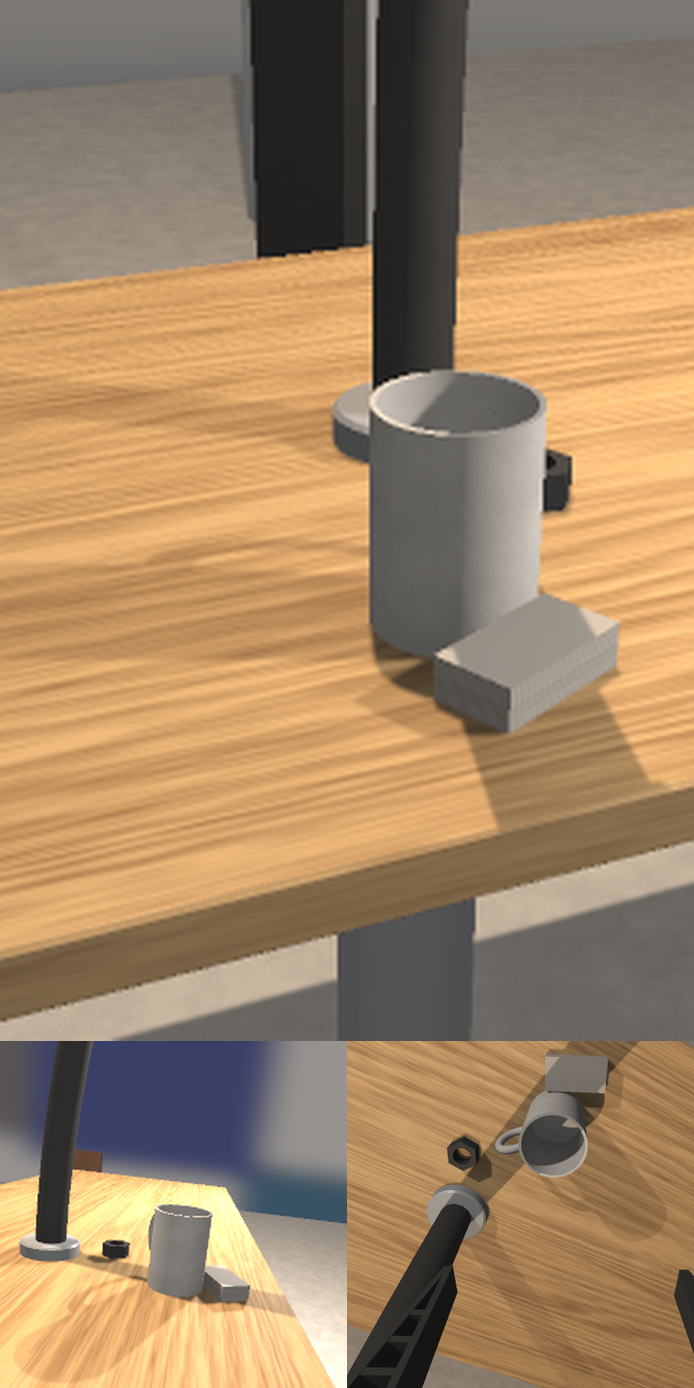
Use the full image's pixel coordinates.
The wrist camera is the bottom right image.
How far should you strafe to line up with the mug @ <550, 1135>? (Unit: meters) 0.023 meters to the left.
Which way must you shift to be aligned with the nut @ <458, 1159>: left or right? Left.
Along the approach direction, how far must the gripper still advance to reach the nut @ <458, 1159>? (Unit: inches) About 13.9 inches.
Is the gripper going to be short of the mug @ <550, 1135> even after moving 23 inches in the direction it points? No.
